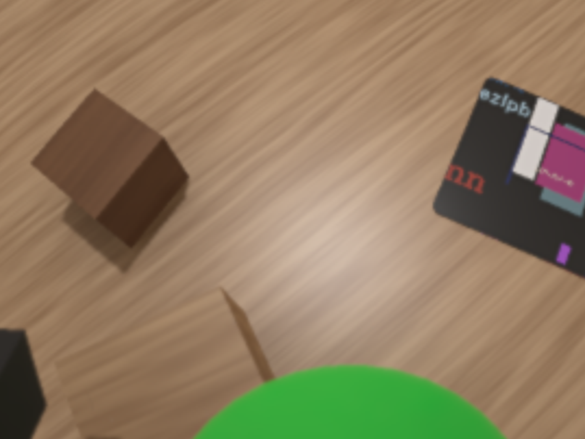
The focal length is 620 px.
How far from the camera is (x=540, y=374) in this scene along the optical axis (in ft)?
0.56

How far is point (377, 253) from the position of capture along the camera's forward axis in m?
0.19

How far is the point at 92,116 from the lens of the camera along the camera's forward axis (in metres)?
0.18

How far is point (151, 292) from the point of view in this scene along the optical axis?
7.50 inches

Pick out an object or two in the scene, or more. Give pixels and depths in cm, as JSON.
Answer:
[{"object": "block", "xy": [162, 385], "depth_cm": 14.6}, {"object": "card", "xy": [573, 194], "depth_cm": 18.6}]

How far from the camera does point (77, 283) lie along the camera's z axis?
0.19 meters

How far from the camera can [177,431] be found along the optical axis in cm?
14.2

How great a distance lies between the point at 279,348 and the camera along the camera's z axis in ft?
0.59
